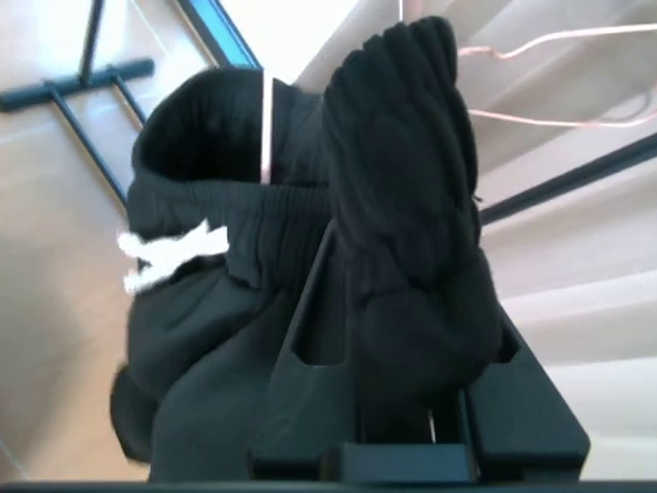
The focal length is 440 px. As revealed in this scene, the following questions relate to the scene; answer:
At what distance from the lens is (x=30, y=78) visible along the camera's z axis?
1108 mm

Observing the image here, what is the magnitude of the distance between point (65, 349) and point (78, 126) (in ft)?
1.776

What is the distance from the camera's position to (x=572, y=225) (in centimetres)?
69.3

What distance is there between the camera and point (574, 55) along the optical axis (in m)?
0.627

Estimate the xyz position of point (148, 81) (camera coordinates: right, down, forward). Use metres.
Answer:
(-0.501, -0.461, 1.262)

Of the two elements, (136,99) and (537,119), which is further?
(136,99)

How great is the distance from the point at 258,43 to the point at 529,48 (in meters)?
0.925

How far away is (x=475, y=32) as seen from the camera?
0.713 metres

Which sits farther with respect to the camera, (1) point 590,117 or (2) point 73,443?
(2) point 73,443

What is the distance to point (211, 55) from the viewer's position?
138.1 cm

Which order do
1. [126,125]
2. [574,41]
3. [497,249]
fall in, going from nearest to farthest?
[574,41]
[497,249]
[126,125]

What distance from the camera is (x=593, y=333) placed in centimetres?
75.9

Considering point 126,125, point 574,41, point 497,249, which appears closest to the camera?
point 574,41

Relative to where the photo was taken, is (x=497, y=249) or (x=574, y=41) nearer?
(x=574, y=41)

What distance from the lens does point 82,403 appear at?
99.5 centimetres

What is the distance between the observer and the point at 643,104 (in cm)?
57.3

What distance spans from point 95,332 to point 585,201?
103.8cm

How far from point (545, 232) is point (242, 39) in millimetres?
1105

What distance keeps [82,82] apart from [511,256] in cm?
113.3

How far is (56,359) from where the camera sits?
99.1cm

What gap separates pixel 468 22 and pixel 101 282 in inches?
37.69

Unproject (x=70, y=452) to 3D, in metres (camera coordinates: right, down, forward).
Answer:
(-0.549, 0.441, 0.966)

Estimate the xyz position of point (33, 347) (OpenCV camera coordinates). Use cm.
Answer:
(-63.0, 21.6, 97.7)
